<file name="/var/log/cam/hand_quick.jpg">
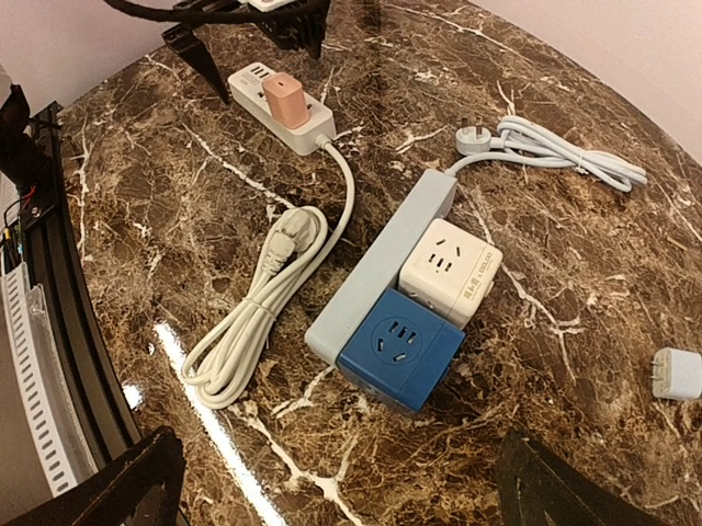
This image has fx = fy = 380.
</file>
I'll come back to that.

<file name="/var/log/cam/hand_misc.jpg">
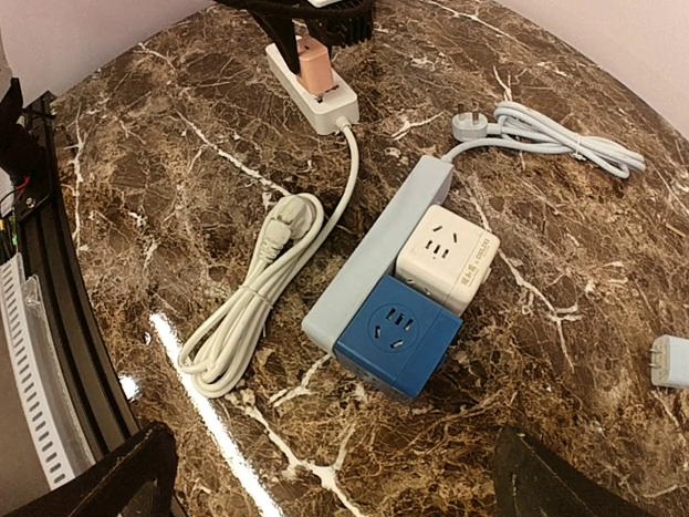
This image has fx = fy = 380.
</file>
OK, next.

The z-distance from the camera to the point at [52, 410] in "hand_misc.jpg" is 26.3 centimetres.
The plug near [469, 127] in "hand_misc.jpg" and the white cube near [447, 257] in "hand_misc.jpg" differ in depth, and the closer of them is the white cube.
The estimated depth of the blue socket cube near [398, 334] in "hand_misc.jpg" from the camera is 22.3 centimetres.
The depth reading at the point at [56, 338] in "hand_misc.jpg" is 29.6 centimetres.
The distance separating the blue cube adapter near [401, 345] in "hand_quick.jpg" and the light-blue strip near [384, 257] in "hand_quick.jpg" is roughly 6.6 centimetres.
